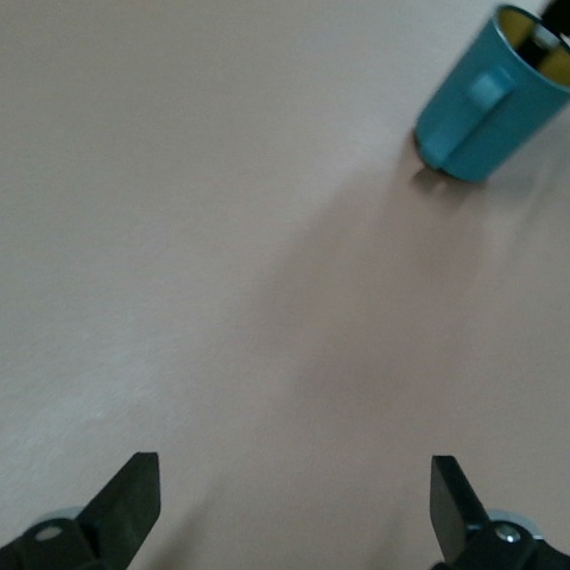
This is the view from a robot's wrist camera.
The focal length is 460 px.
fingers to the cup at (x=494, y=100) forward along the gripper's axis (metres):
0.14
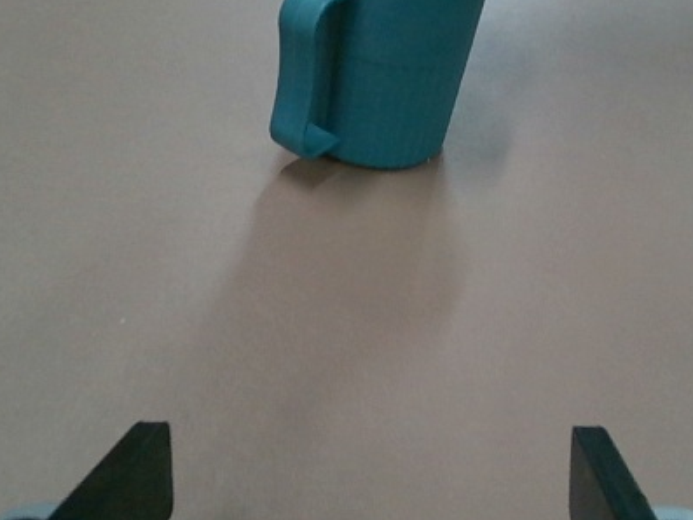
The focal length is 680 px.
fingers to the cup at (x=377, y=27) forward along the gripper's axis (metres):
0.12
